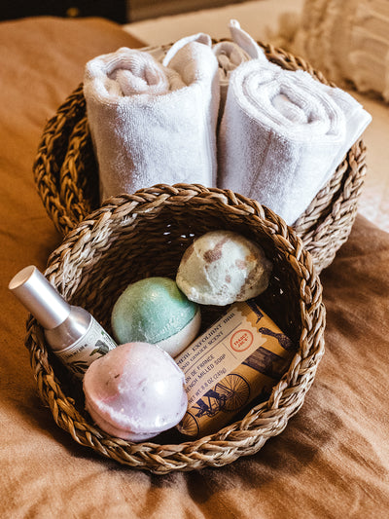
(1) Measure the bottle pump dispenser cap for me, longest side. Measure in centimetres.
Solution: 4.2 centimeters
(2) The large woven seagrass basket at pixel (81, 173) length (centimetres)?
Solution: 26.9 centimeters
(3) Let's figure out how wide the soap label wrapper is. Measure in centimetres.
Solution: 6.2 centimeters
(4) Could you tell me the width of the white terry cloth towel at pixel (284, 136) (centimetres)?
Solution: 9.5 centimeters
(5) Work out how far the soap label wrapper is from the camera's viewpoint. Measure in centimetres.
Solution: 51.7 centimeters
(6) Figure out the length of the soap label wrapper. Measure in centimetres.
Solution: 9.7 centimeters
